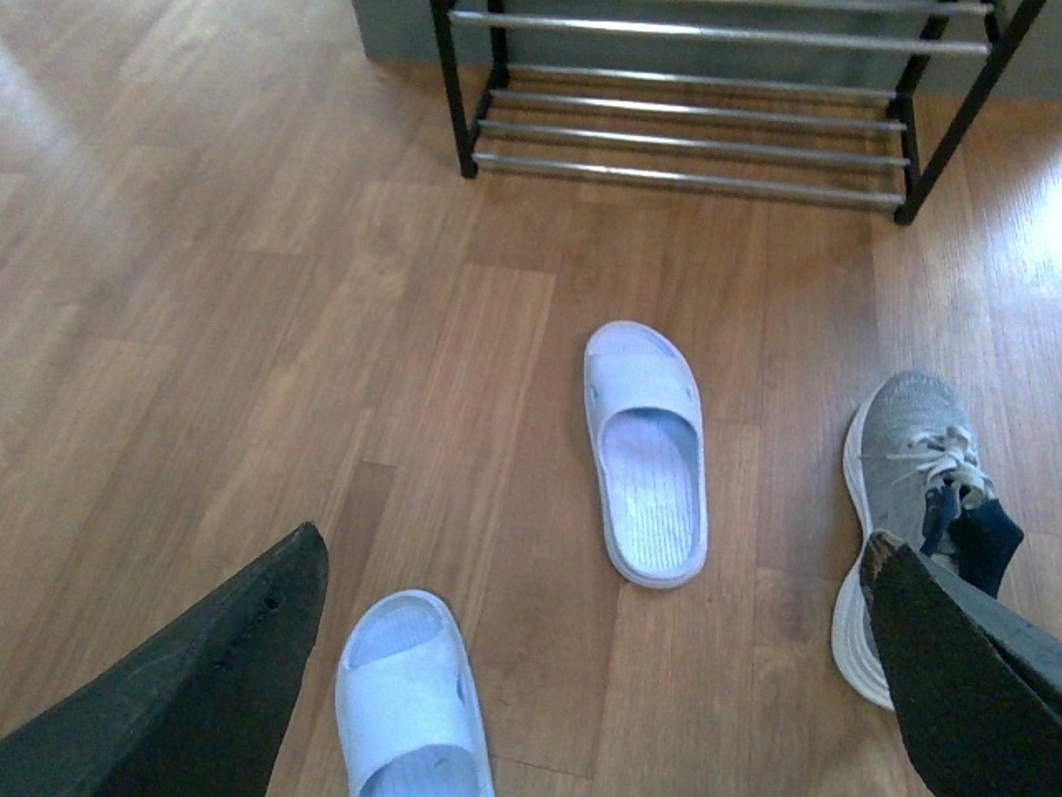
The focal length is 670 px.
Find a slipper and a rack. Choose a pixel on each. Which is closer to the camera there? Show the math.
Slipper: at (624, 435), depth ≈ 57.5 cm
Rack: at (890, 120), depth ≈ 80.4 cm
Depths: 57.5 < 80.4
Closer: slipper
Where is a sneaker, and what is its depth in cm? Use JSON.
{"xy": [913, 465], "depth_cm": 52.1}
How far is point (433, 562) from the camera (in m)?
0.557
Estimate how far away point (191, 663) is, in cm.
6.9
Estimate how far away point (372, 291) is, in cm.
68.9
